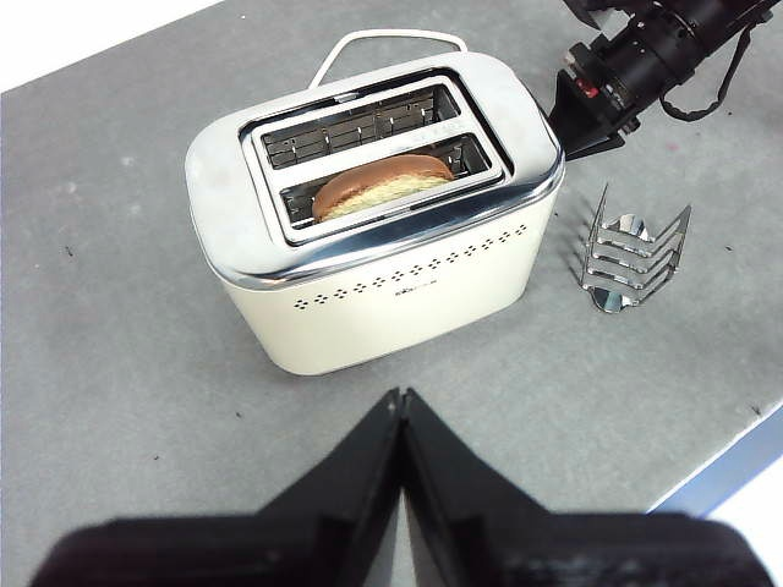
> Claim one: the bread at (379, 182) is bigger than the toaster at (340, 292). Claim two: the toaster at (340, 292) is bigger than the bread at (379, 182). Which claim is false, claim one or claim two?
Claim one
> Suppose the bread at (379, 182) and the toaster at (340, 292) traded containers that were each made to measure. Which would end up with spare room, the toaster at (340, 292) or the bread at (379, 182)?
The bread
